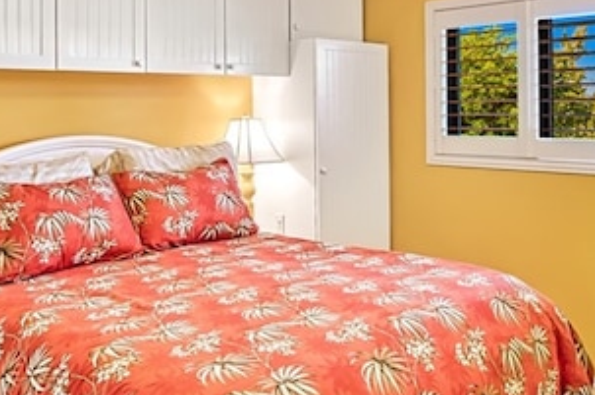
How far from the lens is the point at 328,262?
2650 mm

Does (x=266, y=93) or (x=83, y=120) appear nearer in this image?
(x=83, y=120)

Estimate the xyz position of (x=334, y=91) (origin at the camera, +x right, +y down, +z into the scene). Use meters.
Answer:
(0.22, -0.63, 3.92)

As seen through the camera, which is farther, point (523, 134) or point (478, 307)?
point (523, 134)

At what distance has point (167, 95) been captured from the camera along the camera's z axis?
3784 mm

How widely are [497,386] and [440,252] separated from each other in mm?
2128

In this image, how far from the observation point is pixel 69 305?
7.04 feet

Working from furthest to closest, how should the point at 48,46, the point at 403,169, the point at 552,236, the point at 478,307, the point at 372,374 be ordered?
the point at 403,169, the point at 552,236, the point at 48,46, the point at 478,307, the point at 372,374

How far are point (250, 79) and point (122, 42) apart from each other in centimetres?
106

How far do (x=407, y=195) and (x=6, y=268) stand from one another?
98.7 inches

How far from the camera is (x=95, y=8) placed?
3136mm

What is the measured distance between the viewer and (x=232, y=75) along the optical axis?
12.5 feet

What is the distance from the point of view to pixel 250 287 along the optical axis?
2.30m

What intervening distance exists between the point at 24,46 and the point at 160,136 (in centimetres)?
98

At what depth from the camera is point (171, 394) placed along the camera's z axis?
5.09ft

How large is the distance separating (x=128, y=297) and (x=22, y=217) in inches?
23.6

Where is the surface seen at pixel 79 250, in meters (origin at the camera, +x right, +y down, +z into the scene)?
(-0.81, 0.19, 2.61)

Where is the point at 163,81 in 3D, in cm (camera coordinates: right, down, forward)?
(-74, -65, 375)

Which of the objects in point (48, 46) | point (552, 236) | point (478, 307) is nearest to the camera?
point (478, 307)

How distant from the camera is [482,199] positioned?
386 centimetres

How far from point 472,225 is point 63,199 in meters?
2.31

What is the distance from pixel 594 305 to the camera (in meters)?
3.46

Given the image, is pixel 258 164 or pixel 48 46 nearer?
pixel 48 46
